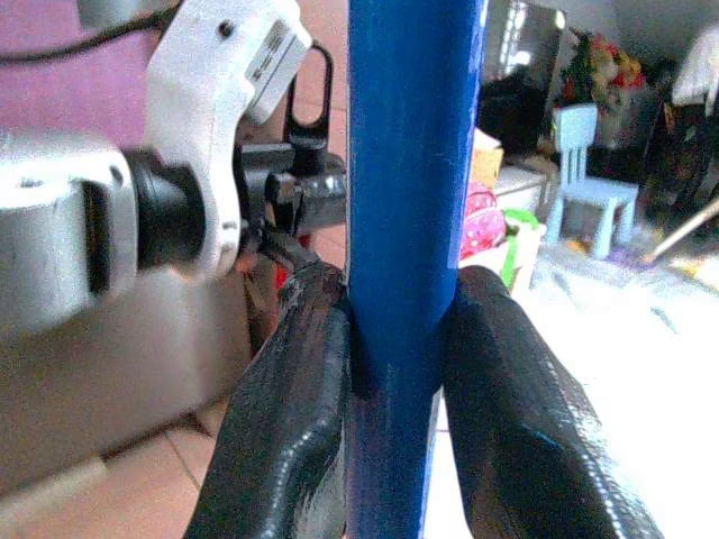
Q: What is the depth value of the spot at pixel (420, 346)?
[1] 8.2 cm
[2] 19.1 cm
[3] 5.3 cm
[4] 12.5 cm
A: [1]
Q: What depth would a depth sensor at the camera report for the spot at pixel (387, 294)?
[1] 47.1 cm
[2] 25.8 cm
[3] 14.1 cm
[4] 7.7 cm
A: [4]
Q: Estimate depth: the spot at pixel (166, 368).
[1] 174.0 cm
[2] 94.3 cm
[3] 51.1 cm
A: [2]
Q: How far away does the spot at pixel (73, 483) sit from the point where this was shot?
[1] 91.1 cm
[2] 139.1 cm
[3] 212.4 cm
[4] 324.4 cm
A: [1]
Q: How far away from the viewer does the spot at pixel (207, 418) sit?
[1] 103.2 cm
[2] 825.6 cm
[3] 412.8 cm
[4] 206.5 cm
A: [1]
